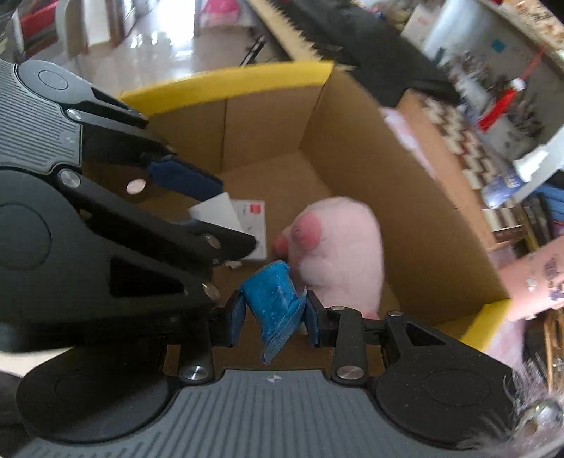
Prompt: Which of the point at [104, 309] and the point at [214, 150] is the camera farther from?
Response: The point at [214, 150]

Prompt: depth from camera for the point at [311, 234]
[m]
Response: 0.155 m

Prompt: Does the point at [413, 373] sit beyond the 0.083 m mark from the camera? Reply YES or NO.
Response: NO

